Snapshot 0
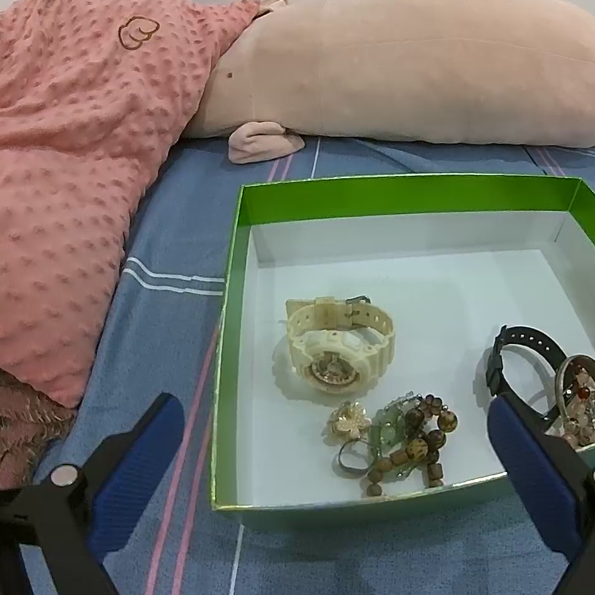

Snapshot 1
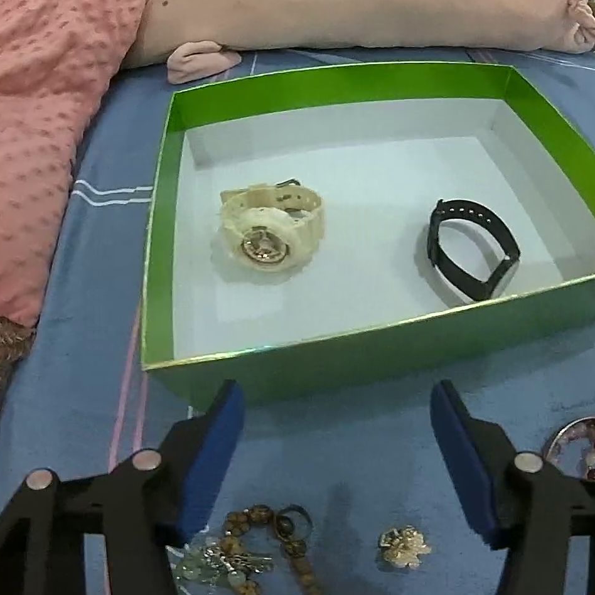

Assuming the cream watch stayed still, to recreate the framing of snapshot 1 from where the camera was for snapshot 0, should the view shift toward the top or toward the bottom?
Toward the bottom
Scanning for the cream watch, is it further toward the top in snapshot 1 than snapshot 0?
Yes
